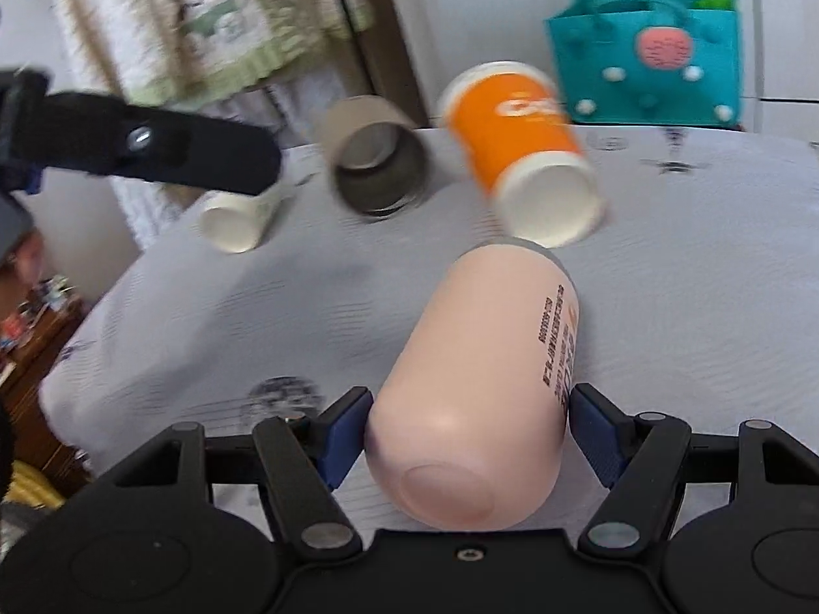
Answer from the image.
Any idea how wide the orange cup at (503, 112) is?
6.6 cm.

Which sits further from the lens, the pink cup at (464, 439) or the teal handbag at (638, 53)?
The teal handbag.

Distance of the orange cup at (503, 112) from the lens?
28.9 cm.

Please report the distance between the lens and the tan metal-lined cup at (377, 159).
34.3 cm.

